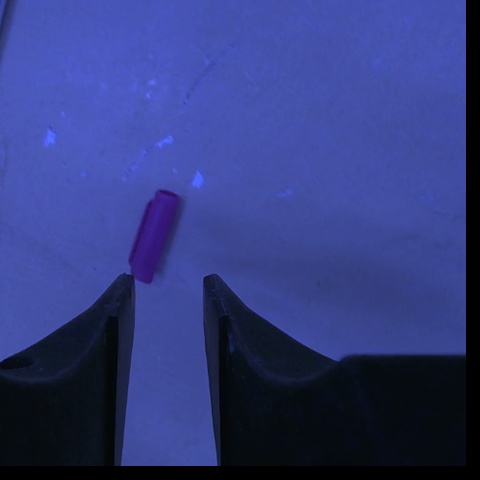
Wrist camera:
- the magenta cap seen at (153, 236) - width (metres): 0.015
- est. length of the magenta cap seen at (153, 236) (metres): 0.043
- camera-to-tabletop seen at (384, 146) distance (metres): 0.163
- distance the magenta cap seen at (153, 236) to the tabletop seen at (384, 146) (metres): 0.100
